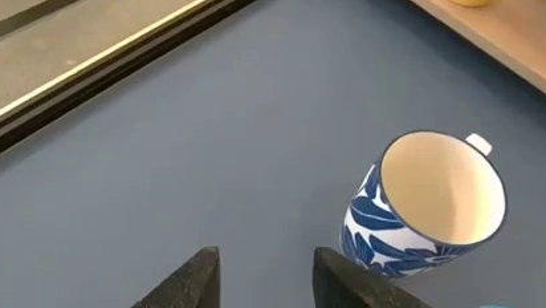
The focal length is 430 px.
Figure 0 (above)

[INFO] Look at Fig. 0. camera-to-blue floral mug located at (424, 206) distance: 316 millimeters
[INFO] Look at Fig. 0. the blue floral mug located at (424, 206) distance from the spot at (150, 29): 301 millimeters
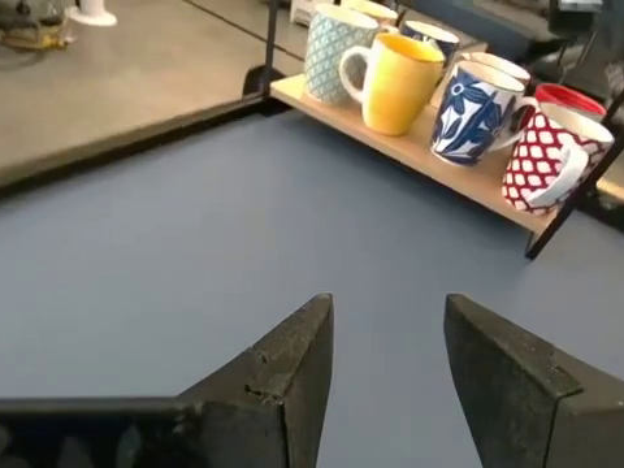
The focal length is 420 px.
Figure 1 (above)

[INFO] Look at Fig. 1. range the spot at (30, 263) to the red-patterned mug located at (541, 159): 458 millimeters
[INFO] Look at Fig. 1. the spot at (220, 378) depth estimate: 66 millimeters
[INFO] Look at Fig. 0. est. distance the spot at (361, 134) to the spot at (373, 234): 153 millimeters
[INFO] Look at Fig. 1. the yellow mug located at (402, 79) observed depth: 475 millimeters
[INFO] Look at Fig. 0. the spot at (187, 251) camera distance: 331 millimeters
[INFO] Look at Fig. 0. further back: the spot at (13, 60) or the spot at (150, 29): the spot at (13, 60)
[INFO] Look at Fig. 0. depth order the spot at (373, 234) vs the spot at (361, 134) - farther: the spot at (361, 134)
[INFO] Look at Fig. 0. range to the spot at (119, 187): 349 millimeters
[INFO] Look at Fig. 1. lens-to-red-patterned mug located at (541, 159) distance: 408 millimeters
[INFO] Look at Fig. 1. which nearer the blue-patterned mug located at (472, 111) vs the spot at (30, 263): the spot at (30, 263)
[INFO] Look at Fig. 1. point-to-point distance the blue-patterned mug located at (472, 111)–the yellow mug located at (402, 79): 87 millimeters
